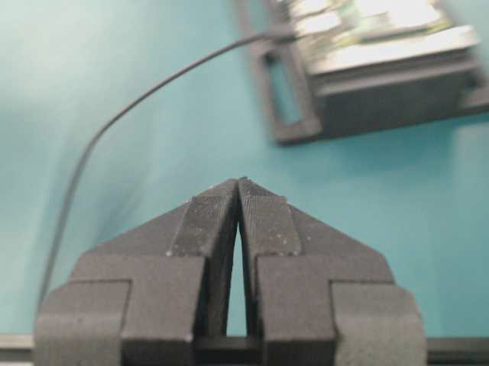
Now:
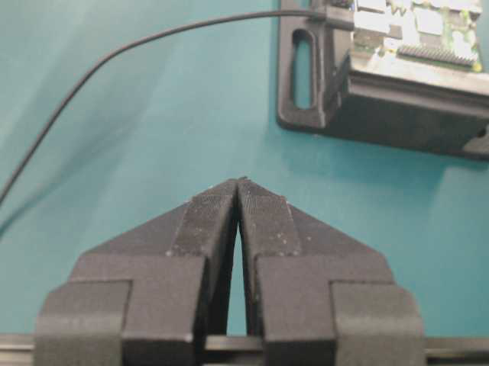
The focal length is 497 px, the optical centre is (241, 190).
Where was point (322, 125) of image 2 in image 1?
[319, 131]
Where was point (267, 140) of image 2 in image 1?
[267, 162]
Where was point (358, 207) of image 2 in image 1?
[375, 197]
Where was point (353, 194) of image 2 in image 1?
[365, 186]
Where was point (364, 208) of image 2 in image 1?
[380, 196]
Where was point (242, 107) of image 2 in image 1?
[236, 140]
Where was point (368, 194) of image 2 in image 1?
[381, 181]
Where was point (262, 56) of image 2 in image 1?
[243, 87]
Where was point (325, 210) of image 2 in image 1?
[341, 210]
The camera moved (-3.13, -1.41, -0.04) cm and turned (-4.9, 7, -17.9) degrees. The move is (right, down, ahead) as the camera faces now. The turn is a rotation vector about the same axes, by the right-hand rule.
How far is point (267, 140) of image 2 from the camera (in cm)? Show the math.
In image 1: (267, 162)
Lens distortion: small
Corrected for the turn = (267, 162) rotated by (4.9, -7, 17.9) degrees = (221, 120)
Parallax in x = 221 - 267 = -46 px
Pixels from centre = 221 - 241 = -20 px
Depth = (focal length * move right - pixels from centre * move ahead) / parallax = (497 * (-3.13) - (-20) * (-0.04)) / (-46) = (-1555.61 - 0.8) / (-46) = -1556.41 / (-46) = 33.8 cm
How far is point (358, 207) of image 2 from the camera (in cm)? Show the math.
In image 1: (375, 197)
Lens distortion: small
Corrected for the turn = (375, 197) rotated by (4.9, -7, 17.9) degrees = (311, 186)
Parallax in x = 311 - 358 = -47 px
Pixels from centre = 311 - 241 = 70 px
Depth = (focal length * move right - pixels from centre * move ahead) / parallax = (497 * (-3.13) - 70 * (-0.04)) / (-47) = (-1555.61 - (-2.8)) / (-47) = -1552.81 / (-47) = 33.0 cm
